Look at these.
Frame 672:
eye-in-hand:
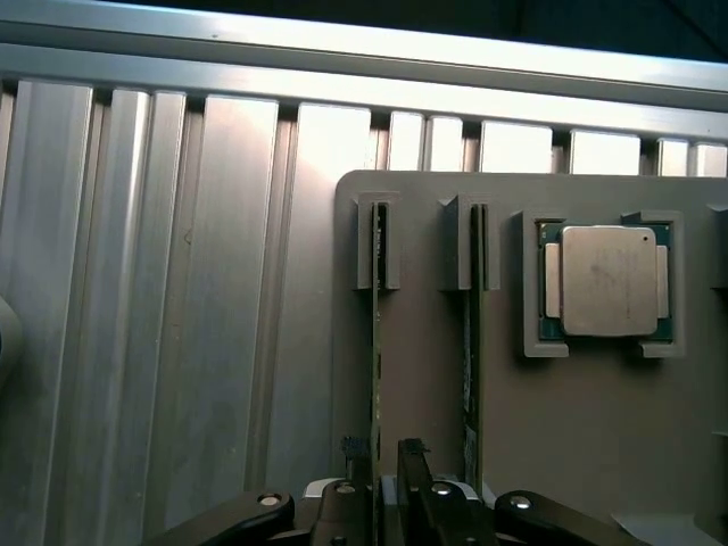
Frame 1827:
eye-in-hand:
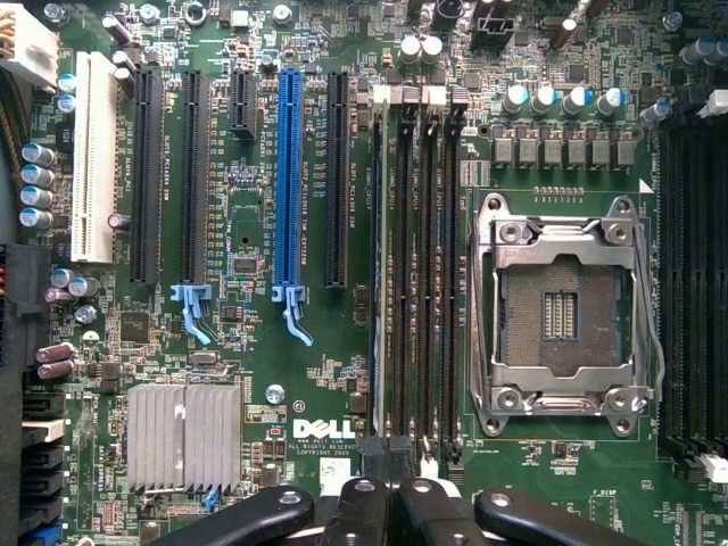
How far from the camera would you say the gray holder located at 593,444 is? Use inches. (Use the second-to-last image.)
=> I'd estimate 7.2 inches.
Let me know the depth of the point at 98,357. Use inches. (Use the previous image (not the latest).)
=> About 7.3 inches from the camera.
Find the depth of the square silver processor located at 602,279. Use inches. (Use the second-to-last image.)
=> The depth is 6.7 inches.
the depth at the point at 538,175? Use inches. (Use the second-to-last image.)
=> About 7.4 inches from the camera.
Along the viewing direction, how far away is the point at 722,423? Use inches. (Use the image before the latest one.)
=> Looks like 7.3 inches.
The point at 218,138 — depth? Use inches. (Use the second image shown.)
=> I'd estimate 7.7 inches.
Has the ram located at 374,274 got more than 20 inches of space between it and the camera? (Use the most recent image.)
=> no
